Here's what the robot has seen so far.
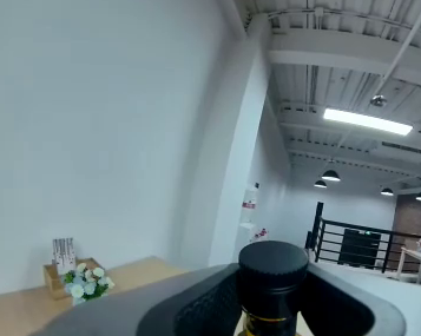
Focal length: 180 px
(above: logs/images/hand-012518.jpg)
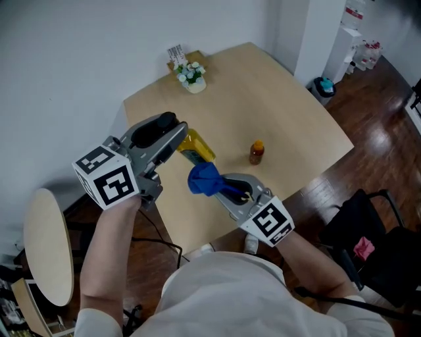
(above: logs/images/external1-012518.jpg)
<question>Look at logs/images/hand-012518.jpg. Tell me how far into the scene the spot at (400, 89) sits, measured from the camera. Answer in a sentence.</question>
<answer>The spot at (400, 89) sits 1.36 m from the camera.</answer>
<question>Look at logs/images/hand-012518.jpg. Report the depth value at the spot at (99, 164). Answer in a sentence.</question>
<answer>From the lens, the spot at (99, 164) is about 0.74 m away.</answer>
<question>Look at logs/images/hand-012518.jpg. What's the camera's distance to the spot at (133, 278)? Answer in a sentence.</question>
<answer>The camera sees the spot at (133, 278) at a depth of 0.78 m.</answer>
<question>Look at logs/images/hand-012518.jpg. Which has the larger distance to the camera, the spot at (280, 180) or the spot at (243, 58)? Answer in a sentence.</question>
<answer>When the spot at (280, 180) and the spot at (243, 58) are compared by camera distance, the farther is the spot at (280, 180).</answer>
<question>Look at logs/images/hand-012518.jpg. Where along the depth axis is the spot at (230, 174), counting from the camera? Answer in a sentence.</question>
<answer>The spot at (230, 174) appears at a camera distance of 1.34 m.</answer>
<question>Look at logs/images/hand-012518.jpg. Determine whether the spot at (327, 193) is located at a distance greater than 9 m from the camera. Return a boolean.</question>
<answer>False</answer>
